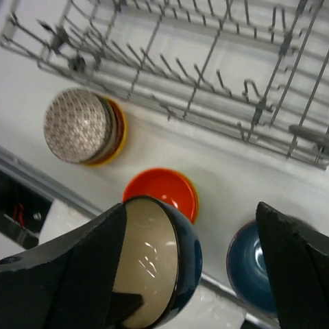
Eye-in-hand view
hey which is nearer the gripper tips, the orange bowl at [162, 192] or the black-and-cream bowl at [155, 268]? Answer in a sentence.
The jaws are nearer to one of the orange bowl at [162, 192] and the black-and-cream bowl at [155, 268], namely the black-and-cream bowl.
